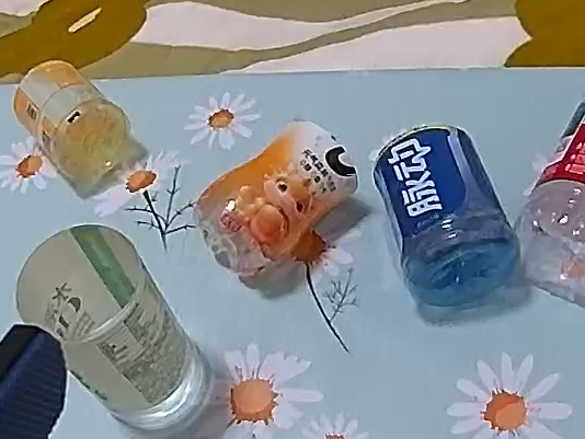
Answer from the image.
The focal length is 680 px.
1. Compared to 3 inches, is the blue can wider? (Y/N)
N
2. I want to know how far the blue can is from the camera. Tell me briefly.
Approximately 13.5 inches.
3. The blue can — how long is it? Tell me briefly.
around 4.1 inches
